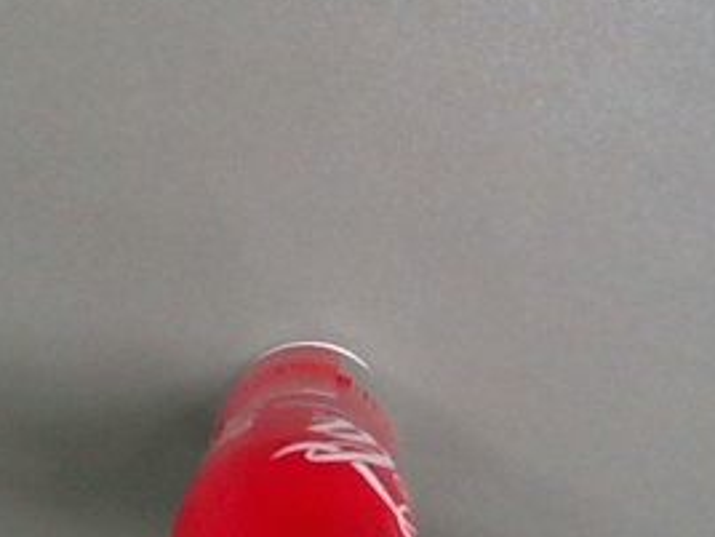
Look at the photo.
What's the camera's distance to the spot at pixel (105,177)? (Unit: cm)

28.7 cm

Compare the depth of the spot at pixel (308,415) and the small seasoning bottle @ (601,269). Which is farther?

Not in frame

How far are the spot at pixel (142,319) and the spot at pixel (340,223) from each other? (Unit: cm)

6.3 cm

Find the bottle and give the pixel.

(300,495)

